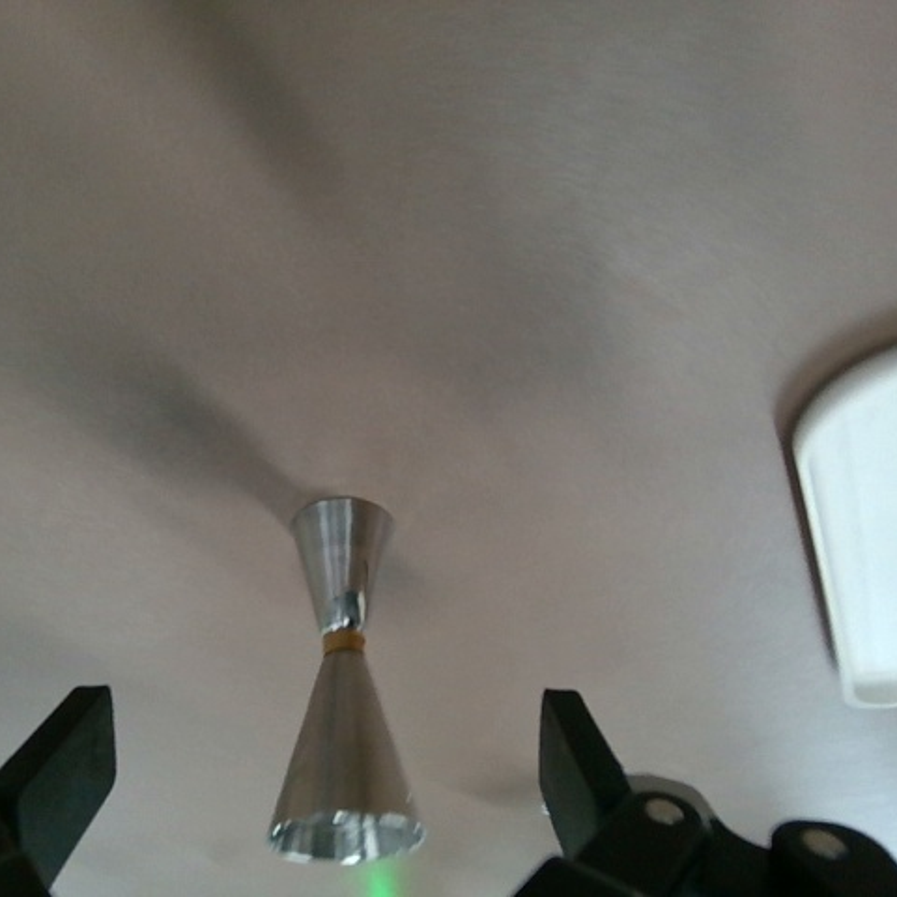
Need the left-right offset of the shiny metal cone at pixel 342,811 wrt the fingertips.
Roughly 0.2 cm to the right for the shiny metal cone at pixel 342,811.
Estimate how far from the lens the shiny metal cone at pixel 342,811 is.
It's 19.8 cm away.
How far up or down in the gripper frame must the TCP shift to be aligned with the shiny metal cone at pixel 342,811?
The up/down offset of the shiny metal cone at pixel 342,811 from the tool axis, in the gripper's own frame, is 3.8 cm down.
